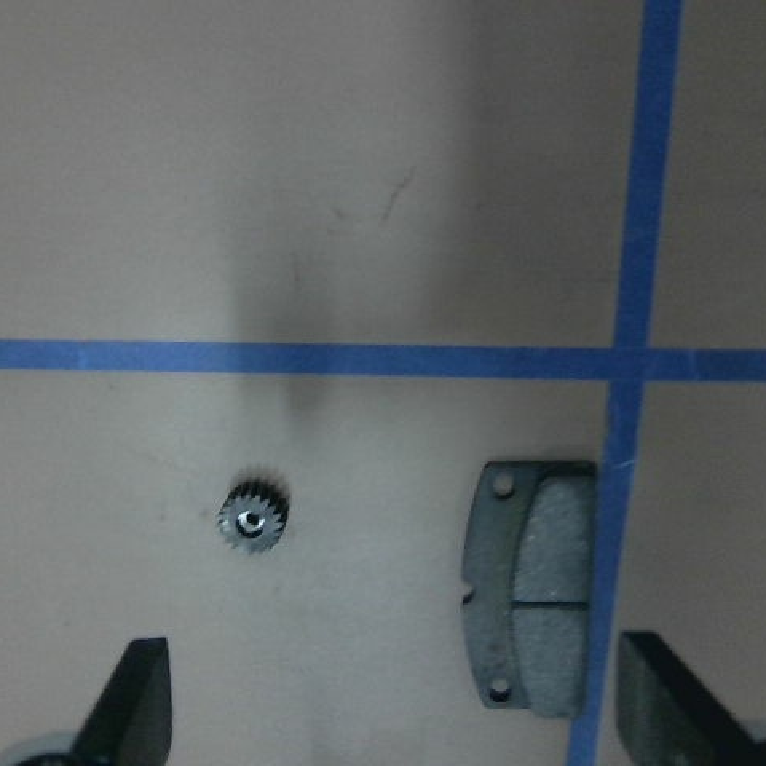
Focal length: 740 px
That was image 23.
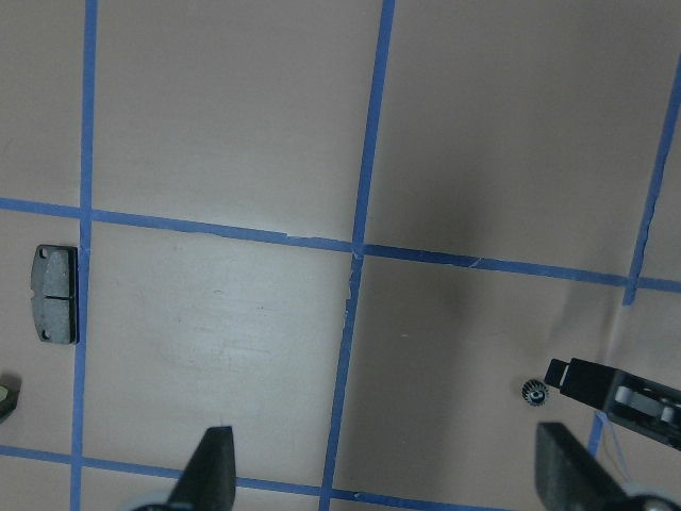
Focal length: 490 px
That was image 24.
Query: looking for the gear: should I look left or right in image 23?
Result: left
